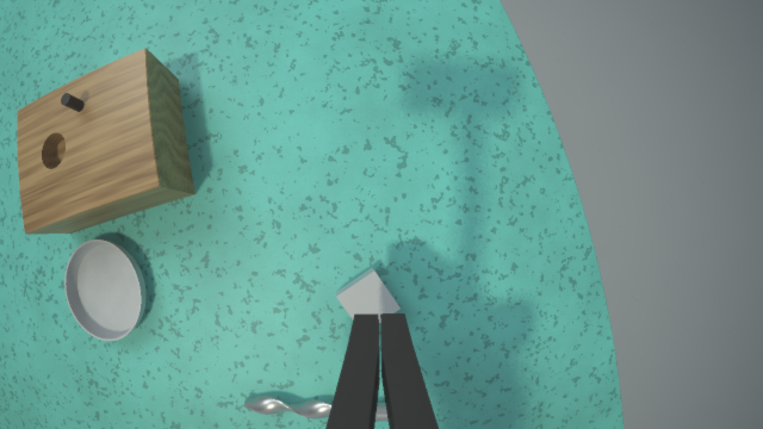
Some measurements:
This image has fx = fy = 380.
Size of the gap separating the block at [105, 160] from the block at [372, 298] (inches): 4.0
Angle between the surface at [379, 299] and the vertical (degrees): 90
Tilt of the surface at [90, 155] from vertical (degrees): 90
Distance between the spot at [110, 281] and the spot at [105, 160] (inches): 3.4
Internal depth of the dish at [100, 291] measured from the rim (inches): 0.4
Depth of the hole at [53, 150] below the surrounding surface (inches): 0.5
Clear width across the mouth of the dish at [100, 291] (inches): 2.4
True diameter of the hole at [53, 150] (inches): 0.8
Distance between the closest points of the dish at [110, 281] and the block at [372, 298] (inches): 4.6
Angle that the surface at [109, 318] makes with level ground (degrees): 0
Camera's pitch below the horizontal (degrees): 83
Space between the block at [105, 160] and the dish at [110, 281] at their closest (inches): 0.4
